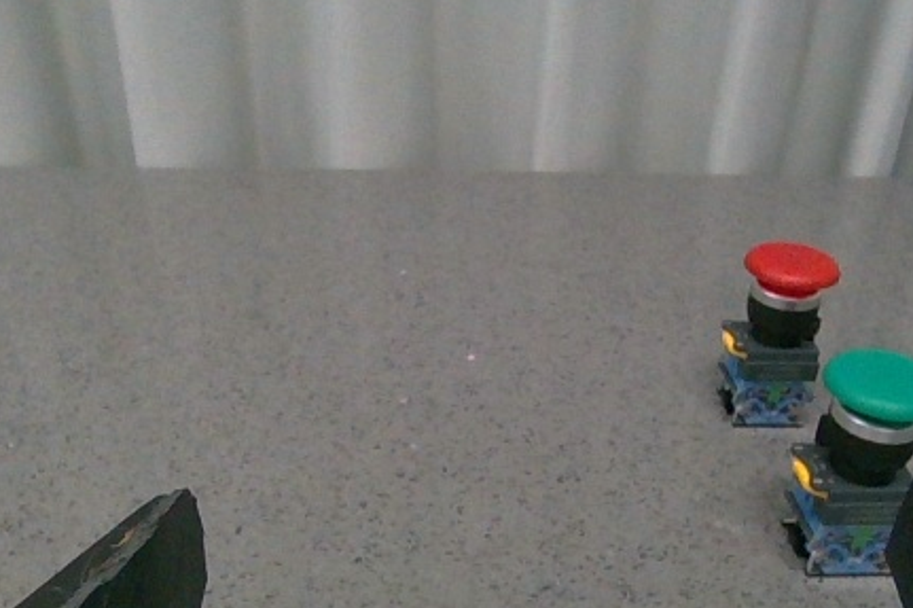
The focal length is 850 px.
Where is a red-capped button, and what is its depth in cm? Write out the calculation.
Position in the image: (789, 267)
Edges: (748, 270), (837, 270)
Size in pixels = 837 - 748 = 89 px
Real size ≈ 3.5 cm
Depth = focal length × real size / size in pixels = 850 × 3.5 / 89 = 33.4 cm
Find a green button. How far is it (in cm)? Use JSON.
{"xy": [884, 384], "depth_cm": 27.1}
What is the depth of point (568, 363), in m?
0.422
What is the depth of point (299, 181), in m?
0.663
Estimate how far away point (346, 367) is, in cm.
41.7
